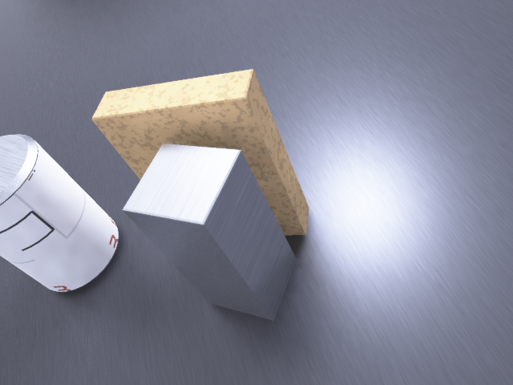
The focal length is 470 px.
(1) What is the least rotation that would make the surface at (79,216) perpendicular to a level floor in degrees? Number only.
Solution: 0
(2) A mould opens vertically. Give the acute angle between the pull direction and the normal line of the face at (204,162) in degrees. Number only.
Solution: 0
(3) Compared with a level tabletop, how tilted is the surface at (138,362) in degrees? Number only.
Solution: 0
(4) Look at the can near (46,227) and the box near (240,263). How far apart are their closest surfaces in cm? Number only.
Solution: 9.8
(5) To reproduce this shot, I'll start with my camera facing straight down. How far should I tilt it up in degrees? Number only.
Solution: 42
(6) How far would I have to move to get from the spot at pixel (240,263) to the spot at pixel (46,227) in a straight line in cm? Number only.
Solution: 15.0
